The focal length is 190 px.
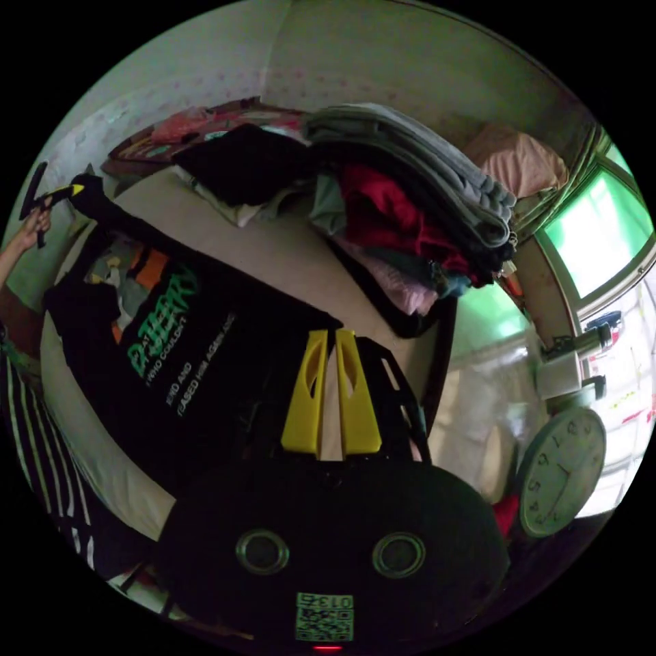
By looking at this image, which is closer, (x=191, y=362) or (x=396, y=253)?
(x=191, y=362)

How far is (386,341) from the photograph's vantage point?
34.9cm

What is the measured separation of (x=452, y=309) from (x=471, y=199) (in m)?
0.230

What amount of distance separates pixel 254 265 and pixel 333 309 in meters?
0.172

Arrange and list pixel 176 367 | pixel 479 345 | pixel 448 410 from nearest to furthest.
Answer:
pixel 176 367
pixel 448 410
pixel 479 345

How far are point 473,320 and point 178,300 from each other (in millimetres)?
610

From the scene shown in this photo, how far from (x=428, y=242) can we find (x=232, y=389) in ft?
1.168

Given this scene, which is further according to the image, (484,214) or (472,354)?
(472,354)

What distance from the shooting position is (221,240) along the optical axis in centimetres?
33.5

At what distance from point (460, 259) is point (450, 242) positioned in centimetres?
3.2

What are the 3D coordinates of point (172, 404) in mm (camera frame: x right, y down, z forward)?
(-234, 104, 217)

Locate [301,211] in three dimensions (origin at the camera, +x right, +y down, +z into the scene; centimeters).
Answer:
(-7.0, -30.1, 41.4)

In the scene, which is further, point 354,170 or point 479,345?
point 479,345

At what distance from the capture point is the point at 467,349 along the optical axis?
34.0 cm

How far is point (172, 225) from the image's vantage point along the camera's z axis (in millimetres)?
320

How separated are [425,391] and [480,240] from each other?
273mm

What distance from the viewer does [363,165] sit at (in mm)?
199

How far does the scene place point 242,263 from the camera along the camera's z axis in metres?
0.329

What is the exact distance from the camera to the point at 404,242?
9.21 inches

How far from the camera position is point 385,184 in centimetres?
19.2

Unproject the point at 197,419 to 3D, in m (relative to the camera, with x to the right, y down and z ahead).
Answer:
(-0.192, 0.122, 0.222)

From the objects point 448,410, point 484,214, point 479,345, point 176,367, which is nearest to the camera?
point 484,214

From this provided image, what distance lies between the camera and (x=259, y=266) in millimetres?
336
